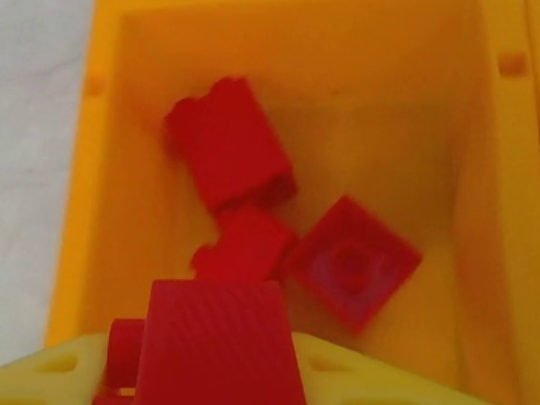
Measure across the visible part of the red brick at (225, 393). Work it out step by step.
Real span ~ 1.9 cm
Edge pixels: (135, 393), (304, 393)
Apparent span = 304 - 135 = 169 px
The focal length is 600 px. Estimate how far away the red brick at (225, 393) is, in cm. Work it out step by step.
Depth = focal length * real span / apparent span = 600 * 1.9 / 169 = 6.7 cm
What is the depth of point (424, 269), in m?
0.206
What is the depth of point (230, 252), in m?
0.196
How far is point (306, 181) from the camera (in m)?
0.224
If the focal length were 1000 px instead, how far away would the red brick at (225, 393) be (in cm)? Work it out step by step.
Depth = focal length * real span / apparent span = 1000 * 1.9 / 169 = 11.2 cm
